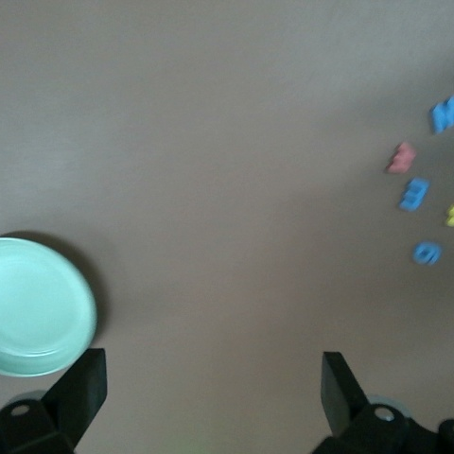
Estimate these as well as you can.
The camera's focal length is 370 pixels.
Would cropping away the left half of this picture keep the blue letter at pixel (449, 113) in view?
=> yes
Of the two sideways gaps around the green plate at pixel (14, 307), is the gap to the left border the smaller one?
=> yes
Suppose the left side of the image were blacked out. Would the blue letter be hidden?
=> no
